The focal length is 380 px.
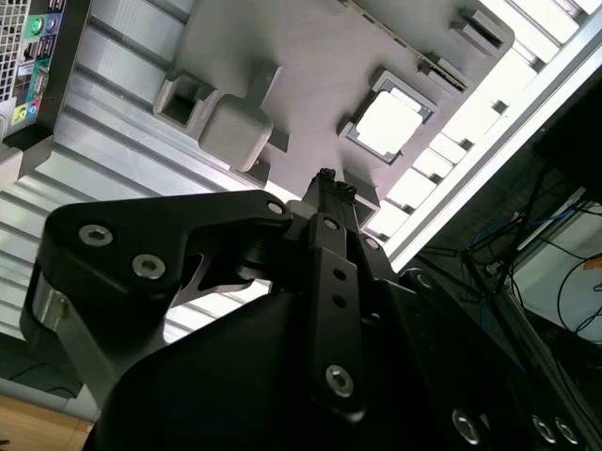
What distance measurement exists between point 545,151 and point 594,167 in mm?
158

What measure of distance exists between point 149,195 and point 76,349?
1.077 ft

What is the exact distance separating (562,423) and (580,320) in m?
1.727

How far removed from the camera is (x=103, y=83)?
1.014 ft

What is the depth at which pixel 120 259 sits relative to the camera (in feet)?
0.239

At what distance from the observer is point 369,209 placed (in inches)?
12.82

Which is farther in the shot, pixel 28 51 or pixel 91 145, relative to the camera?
pixel 91 145

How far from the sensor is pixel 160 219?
0.289 feet

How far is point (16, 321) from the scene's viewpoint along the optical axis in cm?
46.4

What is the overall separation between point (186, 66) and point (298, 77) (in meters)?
0.090

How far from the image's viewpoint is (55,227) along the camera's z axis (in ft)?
0.237

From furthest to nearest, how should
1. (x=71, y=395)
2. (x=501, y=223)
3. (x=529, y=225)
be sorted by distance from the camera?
(x=501, y=223), (x=529, y=225), (x=71, y=395)

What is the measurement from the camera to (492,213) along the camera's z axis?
4.399ft

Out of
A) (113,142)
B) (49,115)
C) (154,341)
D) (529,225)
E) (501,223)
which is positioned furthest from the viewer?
(501,223)

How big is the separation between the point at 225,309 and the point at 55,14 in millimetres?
321

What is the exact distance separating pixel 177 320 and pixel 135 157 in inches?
8.40

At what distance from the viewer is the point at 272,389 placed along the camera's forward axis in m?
0.064

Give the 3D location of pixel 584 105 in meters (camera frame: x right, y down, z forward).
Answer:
(0.854, -0.354, 1.104)

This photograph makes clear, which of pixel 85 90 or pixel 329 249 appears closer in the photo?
pixel 329 249

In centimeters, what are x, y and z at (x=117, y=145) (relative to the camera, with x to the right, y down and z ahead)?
(-16.6, -7.2, 33.8)

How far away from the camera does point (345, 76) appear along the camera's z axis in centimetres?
29.7

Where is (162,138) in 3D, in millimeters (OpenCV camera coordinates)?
(-123, -77, 335)
